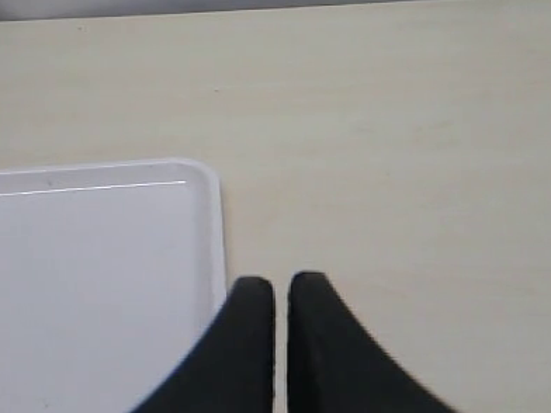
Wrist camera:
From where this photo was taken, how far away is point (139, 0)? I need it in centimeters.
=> about 70.5 centimeters
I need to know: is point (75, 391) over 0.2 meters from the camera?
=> yes
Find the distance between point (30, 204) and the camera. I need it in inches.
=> about 17.4 inches
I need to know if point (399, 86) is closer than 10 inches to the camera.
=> no
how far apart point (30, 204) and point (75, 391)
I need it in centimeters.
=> about 15.7 centimeters
